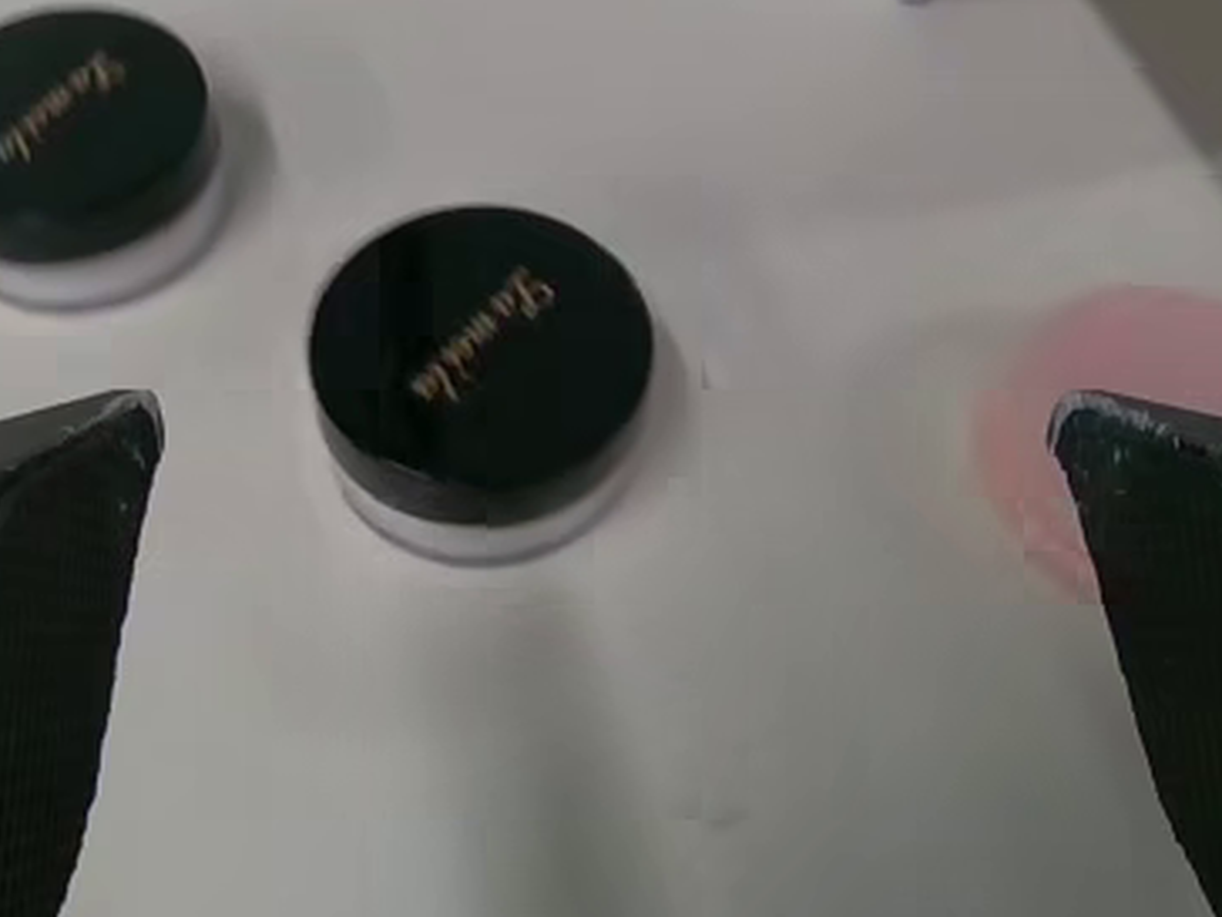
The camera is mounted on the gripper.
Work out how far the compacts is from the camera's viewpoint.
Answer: about 8.2 in
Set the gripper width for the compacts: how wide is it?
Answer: about 2.1 in
